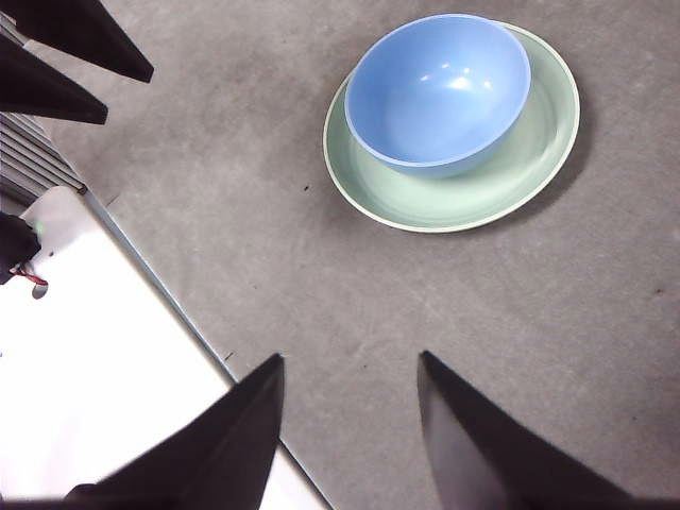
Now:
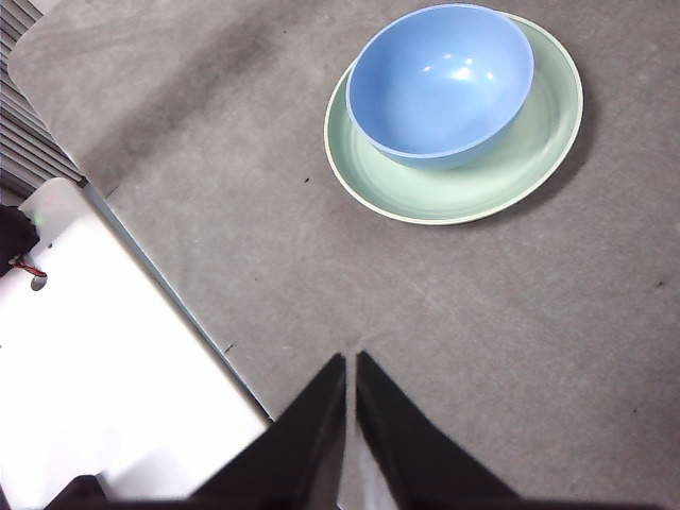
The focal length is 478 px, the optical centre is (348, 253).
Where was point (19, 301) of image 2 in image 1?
[20, 308]
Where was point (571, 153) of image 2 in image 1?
[568, 161]
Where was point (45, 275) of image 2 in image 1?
[46, 283]
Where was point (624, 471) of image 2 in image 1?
[623, 478]
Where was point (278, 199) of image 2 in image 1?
[278, 207]
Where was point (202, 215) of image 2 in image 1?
[202, 223]
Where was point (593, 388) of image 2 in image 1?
[592, 395]
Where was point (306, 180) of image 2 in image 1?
[305, 188]
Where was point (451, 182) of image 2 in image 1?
[449, 190]
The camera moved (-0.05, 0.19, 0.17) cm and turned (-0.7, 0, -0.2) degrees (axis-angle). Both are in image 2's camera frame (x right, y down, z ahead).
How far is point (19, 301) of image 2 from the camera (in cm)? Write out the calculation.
Match in image 1: (20, 308)
Lens distortion: small
With the camera's turn undone = (20, 308) rotated by (0.7, 0, 0.2) degrees = (20, 301)
Disparity in x = 20 − 19 = 1 px, too small to triangulate
Estimated depth ≈ 46.3 cm
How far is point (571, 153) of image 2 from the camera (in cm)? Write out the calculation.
Match in image 1: (568, 161)
Lens distortion: small
With the camera's turn undone = (568, 161) rotated by (0.7, 0, 0.2) degrees = (569, 156)
Disparity in y = 156 − 153 = 3 px, too small to triangulate
Estimated depth ≈ 36.3 cm
